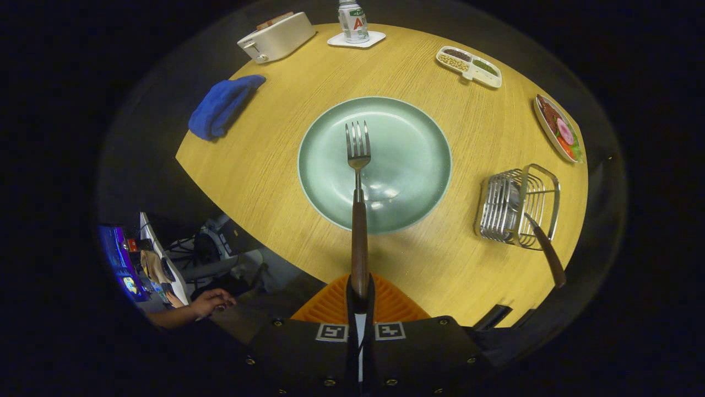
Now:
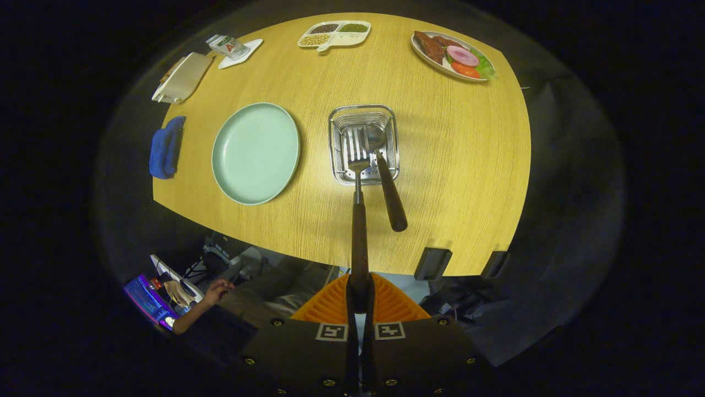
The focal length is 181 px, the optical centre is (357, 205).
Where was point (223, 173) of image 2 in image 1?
[309, 163]
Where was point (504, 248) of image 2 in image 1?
[536, 307]
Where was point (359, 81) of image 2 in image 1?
[499, 130]
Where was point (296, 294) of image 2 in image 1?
hidden
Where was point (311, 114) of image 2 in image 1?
[455, 145]
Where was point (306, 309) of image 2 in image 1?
on the gripper
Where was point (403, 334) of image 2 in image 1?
on the gripper
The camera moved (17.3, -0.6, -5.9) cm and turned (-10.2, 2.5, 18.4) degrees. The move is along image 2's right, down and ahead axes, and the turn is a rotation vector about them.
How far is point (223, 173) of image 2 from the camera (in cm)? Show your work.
In image 1: (309, 163)
Lens distortion: too large to triangulate
Estimated depth ≈ 29.6 cm
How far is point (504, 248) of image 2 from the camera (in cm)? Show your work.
In image 1: (536, 307)
Lens distortion: too large to triangulate
Estimated depth ≈ 29.1 cm
